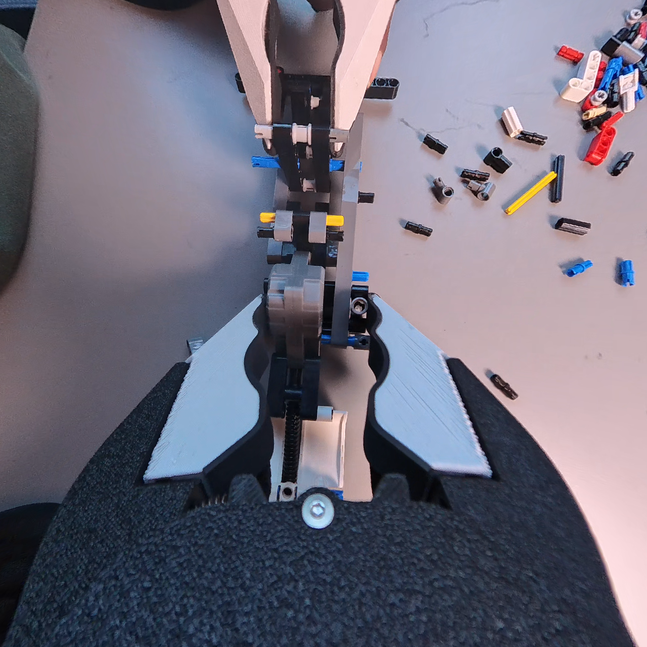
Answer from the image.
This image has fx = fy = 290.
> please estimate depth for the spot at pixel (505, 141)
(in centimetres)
The camera is 19.0 centimetres from the spot at pixel (505, 141).
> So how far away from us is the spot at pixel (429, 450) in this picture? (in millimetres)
About 66 millimetres from the camera.
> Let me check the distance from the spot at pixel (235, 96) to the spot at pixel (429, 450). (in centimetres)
Straight line: 23.7 centimetres.
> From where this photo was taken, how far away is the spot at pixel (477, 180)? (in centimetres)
It's about 18.5 centimetres away.
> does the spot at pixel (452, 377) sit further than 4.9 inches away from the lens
no
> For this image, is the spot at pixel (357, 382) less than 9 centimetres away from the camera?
no
